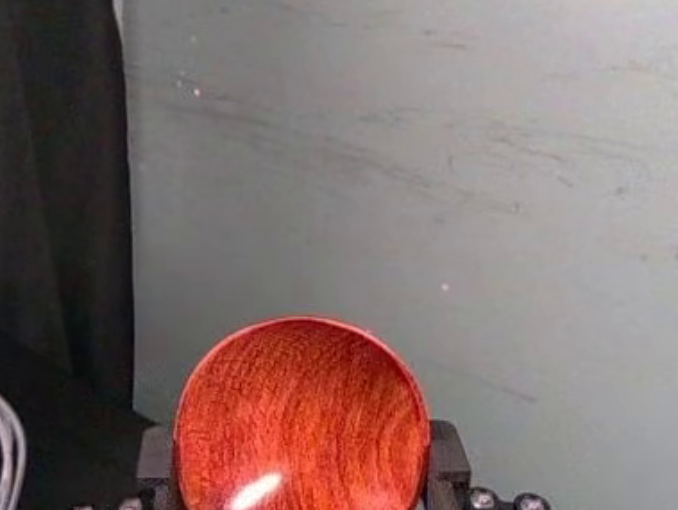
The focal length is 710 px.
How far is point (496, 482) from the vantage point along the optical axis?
2.534ft

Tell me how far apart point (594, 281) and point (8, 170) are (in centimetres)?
64.5

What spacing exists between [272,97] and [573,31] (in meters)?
0.303

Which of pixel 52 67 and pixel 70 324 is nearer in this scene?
pixel 52 67

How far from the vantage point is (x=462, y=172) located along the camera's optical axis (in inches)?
26.35

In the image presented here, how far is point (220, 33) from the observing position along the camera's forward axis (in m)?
0.739

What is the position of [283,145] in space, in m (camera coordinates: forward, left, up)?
(0.752, 0.060, 0.118)

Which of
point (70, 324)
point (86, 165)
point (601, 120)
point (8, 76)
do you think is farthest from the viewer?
point (70, 324)

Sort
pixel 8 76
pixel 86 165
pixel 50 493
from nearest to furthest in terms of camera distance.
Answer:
1. pixel 50 493
2. pixel 8 76
3. pixel 86 165

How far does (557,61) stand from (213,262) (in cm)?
45.7

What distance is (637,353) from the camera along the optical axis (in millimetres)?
653

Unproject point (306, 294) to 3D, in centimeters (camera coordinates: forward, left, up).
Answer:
(80.6, 3.8, -4.4)

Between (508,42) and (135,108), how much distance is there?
1.499 feet

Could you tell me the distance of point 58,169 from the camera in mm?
826

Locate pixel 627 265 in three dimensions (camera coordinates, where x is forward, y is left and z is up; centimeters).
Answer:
(63.0, -24.1, -0.7)

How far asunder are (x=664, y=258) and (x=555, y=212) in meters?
0.091

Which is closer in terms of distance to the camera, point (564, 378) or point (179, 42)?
point (564, 378)

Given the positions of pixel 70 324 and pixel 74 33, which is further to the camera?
pixel 70 324

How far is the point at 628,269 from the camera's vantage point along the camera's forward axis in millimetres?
631

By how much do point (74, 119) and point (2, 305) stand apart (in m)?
0.264

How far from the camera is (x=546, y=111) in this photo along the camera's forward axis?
0.615 meters

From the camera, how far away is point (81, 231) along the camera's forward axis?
2.842ft

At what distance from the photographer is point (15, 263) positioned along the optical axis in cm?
86.2
